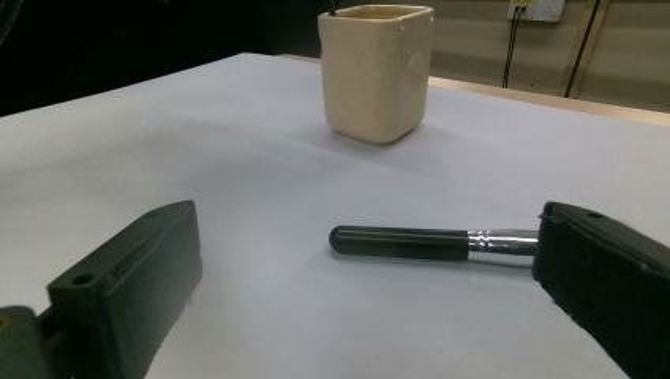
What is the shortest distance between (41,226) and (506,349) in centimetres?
31.1

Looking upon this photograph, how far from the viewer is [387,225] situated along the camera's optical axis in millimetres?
229

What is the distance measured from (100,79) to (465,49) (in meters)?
1.29

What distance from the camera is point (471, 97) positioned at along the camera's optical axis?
0.41 metres

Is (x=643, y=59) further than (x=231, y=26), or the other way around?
(x=643, y=59)

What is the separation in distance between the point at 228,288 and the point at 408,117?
21.6cm

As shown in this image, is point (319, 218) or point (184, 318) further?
point (319, 218)

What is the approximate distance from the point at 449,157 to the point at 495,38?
1.28 meters

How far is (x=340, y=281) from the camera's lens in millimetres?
192

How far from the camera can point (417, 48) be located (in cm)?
28.7

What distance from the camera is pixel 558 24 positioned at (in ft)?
3.90

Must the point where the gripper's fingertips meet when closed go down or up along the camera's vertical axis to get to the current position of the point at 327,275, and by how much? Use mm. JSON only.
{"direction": "down", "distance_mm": 41}

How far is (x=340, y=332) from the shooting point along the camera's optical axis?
0.545ft

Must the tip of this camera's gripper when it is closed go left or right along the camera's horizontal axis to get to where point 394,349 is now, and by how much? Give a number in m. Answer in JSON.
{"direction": "right", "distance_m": 0.019}

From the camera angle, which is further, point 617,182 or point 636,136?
point 636,136

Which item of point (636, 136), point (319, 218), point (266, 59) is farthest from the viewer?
point (266, 59)

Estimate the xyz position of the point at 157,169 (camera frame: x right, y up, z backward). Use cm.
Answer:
(-16.0, 1.8, -31.0)

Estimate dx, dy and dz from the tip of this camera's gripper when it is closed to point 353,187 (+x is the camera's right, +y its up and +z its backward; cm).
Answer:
(0.6, 1.0, -15.7)

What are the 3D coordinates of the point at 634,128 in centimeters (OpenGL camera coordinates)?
(28.4, 5.8, -32.2)

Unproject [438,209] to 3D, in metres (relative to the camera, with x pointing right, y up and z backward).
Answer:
(0.073, -0.014, -0.239)

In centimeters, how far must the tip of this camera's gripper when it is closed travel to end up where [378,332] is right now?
8.1

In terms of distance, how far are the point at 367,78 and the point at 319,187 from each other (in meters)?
0.10

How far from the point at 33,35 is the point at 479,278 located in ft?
2.99

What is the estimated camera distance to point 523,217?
22.7 cm

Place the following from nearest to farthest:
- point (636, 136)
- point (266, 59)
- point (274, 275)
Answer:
point (274, 275)
point (636, 136)
point (266, 59)

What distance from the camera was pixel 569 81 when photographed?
124.8cm

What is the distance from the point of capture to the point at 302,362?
6.09 inches
